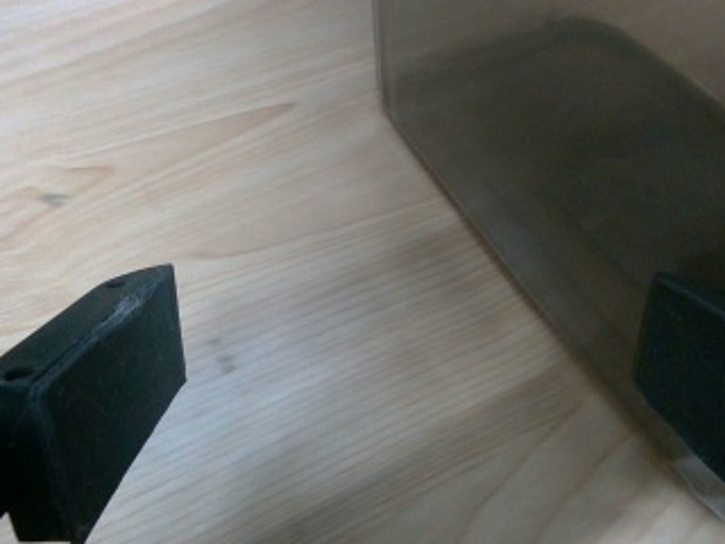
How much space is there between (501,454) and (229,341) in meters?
0.08

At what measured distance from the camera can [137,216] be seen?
0.17 metres

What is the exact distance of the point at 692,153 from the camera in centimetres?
7.7

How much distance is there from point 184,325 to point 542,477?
10.8 centimetres

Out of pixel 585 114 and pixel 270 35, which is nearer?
pixel 585 114

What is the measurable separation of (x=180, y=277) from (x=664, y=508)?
0.15m

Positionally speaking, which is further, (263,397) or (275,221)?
(275,221)

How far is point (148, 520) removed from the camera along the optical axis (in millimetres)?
120

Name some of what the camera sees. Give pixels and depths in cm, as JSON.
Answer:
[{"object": "box", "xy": [610, 191], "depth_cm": 9.4}]

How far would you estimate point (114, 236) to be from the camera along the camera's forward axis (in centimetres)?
16.2

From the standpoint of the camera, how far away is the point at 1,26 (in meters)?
0.22

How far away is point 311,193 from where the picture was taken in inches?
6.76

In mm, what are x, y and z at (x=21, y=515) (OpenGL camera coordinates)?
(-43, -31, -61)

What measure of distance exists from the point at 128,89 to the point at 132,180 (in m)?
0.05

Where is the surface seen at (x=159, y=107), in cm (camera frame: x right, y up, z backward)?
(-8.0, 6.5, -19.3)

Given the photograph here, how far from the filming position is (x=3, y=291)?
0.15m

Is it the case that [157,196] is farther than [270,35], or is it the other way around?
[270,35]

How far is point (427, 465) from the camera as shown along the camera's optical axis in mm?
127
